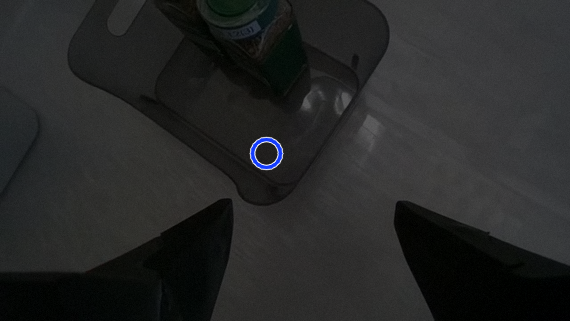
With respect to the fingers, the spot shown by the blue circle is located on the left.
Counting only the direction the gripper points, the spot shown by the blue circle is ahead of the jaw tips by 15 centimeters.
